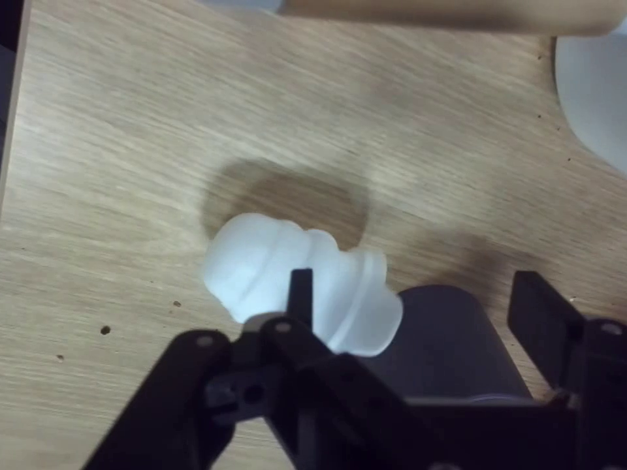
Question: How far is pixel (x=561, y=149) from where the picture was taken (cm)?
Answer: 25.1 cm

Question: The vessel seen at (x=439, y=339) — depth (cm)?
Answer: 24.8 cm

Question: I need the actual distance from the vessel seen at (x=439, y=339) to pixel (x=377, y=90), not the on-screen one. (Unit: cm)
Answer: 13.0 cm

Question: Calculate the distance from pixel (x=561, y=149) to pixel (x=257, y=228). (Unit: cm)
Answer: 16.7 cm

Question: Under 30 cm from the camera, pixel (x=309, y=208)? True or false?
Answer: true

Question: Does pixel (x=377, y=90) sit beyond the 30 cm mark from the camera? True or false?
Answer: false

